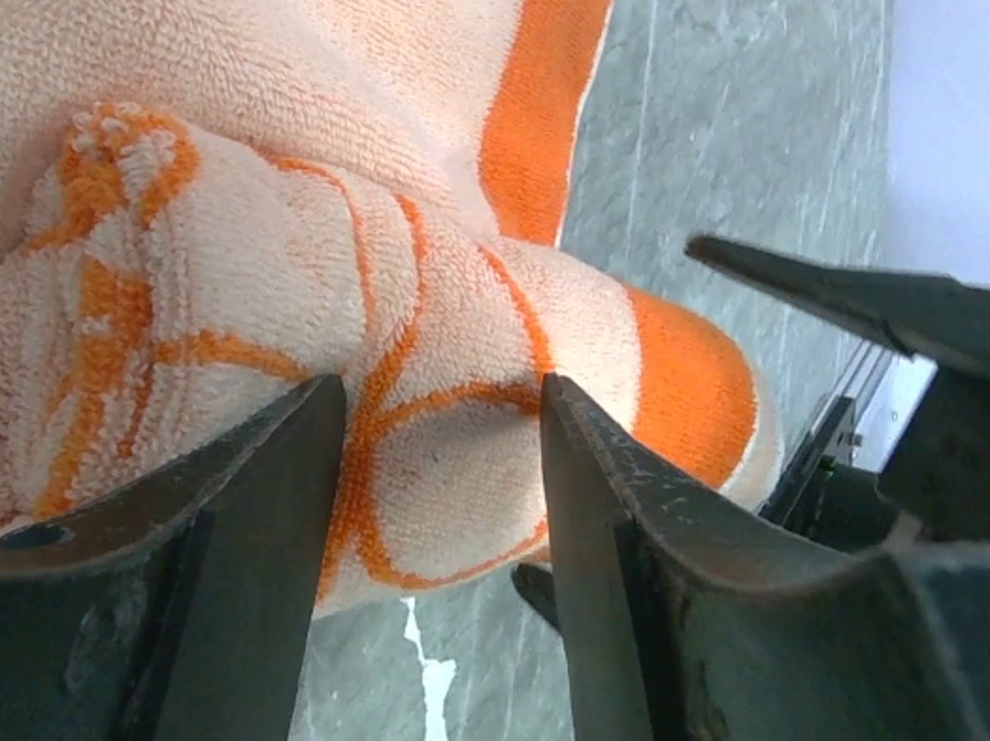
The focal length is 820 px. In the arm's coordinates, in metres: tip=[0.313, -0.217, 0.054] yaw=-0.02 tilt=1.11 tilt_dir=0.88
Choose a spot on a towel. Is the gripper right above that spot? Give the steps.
Towel: pixel (244, 44)
Spot straight below the gripper: (433, 389)
Offset right in the picture ≈ -0.021 m
Offset up in the picture ≈ 0.061 m
Picture right, in the arm's axes = (cos(yaw), sin(yaw)) = (cos(-0.02), sin(-0.02)) = (1.000, -0.020)
Picture up, in the arm's axes = (-sin(yaw), cos(yaw)) = (0.020, 1.000)
Move = offset right × picture right + offset up × picture up = -0.021 × (1.000, -0.020) + 0.061 × (0.020, 1.000) = (-0.020, 0.061) m
Goal = tip + move = (0.313, -0.217) + (-0.020, 0.061) = (0.293, -0.156) m
Distance to move = √((-0.020)² + 0.061²) = 0.064 m
Lined up (within 0.02 m)? 0.064 ≥ 0.02, so no
